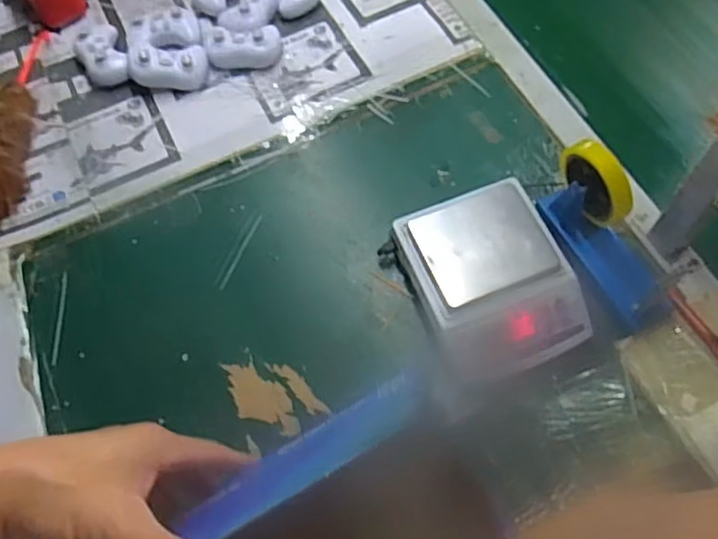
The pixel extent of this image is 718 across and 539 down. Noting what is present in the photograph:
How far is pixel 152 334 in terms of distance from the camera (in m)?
0.788

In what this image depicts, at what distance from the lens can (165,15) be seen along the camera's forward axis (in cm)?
97.9

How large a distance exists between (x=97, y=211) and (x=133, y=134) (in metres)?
0.137

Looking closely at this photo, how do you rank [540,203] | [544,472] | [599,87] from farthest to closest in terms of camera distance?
[599,87] > [540,203] > [544,472]

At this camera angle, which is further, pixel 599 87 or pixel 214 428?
pixel 599 87

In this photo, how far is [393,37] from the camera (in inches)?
38.87

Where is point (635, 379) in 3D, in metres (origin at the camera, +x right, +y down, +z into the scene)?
(0.324, 0.129, 0.714)

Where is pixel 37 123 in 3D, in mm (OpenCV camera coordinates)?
(-484, -220, 948)

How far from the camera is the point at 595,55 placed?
1.016 metres

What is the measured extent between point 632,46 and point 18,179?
3.157 feet

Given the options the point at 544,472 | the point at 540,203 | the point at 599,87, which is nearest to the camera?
the point at 544,472

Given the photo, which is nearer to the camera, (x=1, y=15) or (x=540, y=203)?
(x=540, y=203)

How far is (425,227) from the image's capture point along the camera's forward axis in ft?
2.444

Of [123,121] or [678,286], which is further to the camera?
[123,121]

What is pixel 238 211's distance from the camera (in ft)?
2.800

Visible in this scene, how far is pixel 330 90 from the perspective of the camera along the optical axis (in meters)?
0.954

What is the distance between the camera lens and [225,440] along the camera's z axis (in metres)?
0.708

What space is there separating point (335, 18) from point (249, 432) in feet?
2.225

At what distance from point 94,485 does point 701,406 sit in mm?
641

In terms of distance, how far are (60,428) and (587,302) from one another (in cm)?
65.0

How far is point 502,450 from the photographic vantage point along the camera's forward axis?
2.298 ft

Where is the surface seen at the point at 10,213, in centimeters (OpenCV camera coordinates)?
(-48.2, -7.8, 87.2)

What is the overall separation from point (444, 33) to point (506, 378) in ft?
1.881
